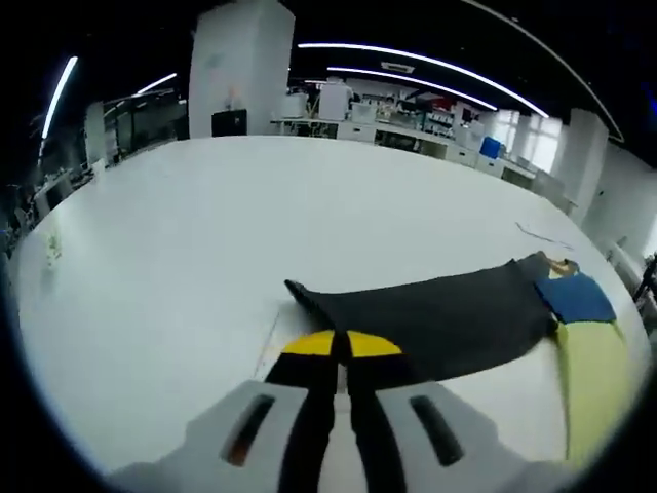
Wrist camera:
1. Is the white counter located at (185, 236) less than 4.8 in away from where the picture was taken? (yes/no)
No.
2. Depth-wise, how much farther is pixel (518, 292) than pixel (455, 342)?
2.1 in.
3. Which is the more faraway one, pixel (219, 362) or pixel (387, 180)?
Pixel (387, 180).
4. Camera-to-pixel (407, 62) range?
157.9 in.
